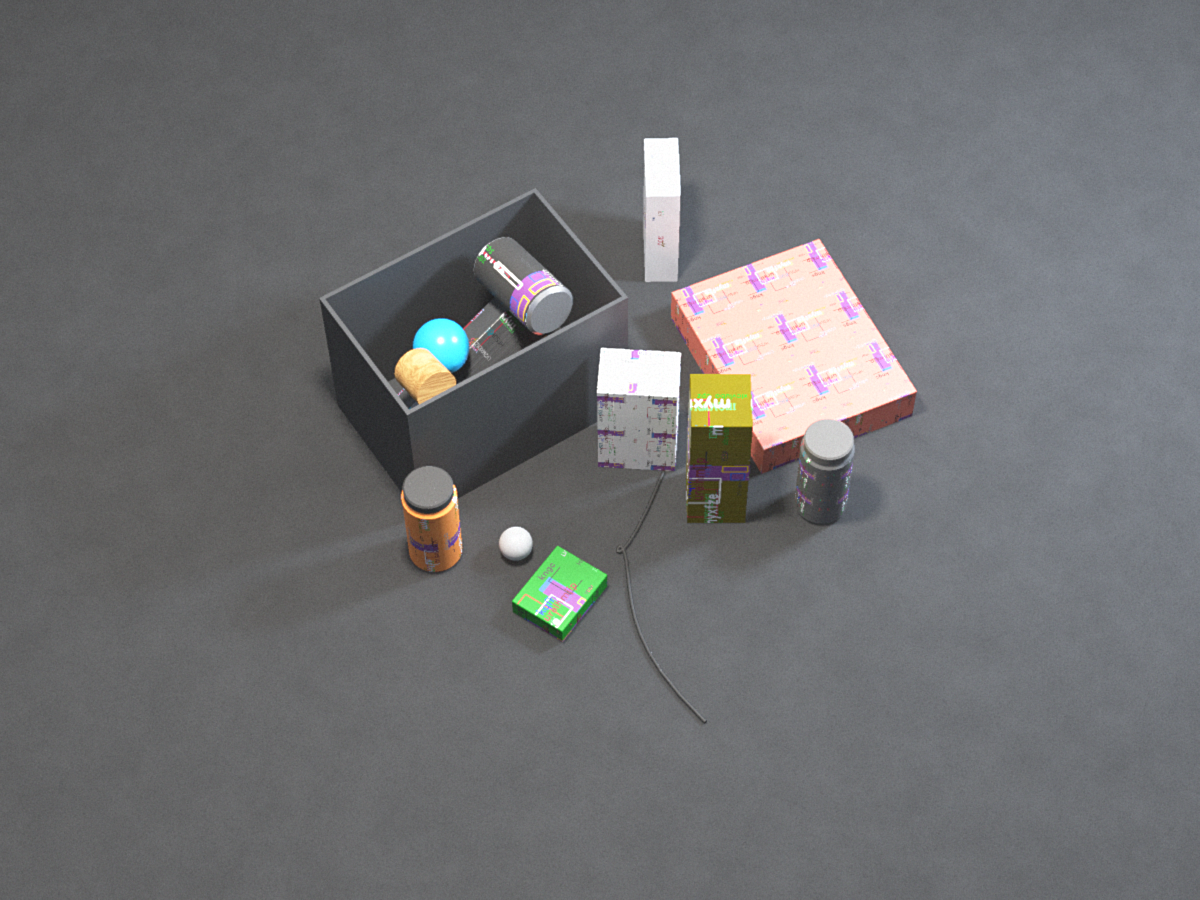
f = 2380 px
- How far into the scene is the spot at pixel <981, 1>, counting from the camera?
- 3.34 m
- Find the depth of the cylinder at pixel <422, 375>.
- 2.74 m
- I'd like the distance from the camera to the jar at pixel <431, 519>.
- 2.72 m
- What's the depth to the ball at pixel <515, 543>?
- 2.80 m
